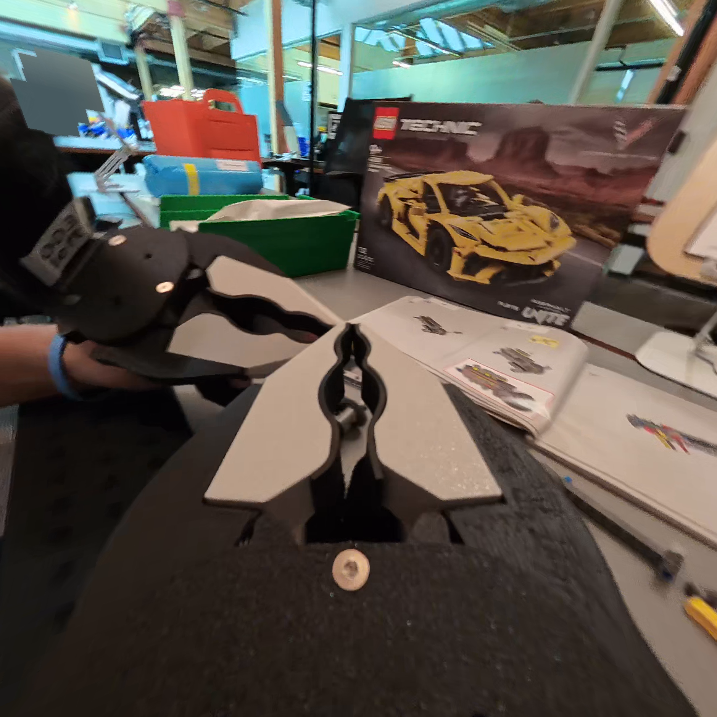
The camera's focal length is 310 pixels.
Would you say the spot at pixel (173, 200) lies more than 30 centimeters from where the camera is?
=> Yes
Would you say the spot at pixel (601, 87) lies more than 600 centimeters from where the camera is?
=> No
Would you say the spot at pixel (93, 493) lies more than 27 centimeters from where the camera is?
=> No
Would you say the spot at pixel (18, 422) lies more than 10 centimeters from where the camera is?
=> Yes
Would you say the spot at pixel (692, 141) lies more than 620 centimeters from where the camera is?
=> No
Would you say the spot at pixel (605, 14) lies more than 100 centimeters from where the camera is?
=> Yes
